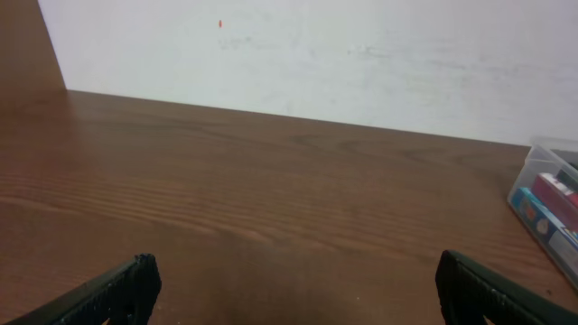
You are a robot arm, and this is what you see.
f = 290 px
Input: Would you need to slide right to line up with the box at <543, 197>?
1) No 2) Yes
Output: 2)
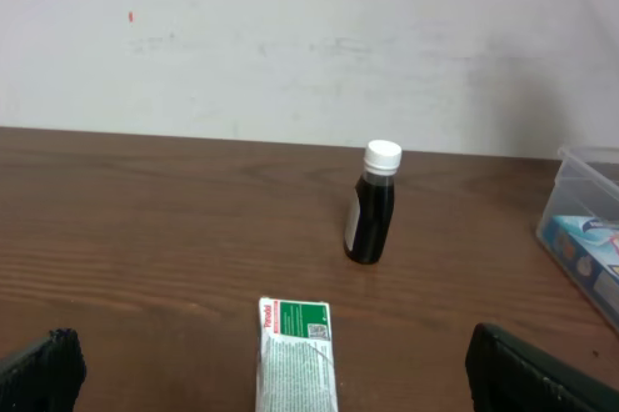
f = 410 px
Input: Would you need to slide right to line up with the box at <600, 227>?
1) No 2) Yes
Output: 2)
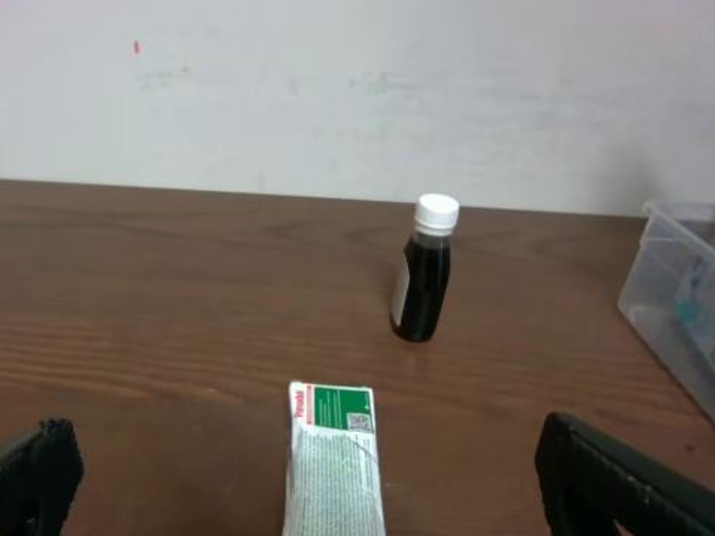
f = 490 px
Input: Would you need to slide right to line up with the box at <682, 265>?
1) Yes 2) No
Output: 1)
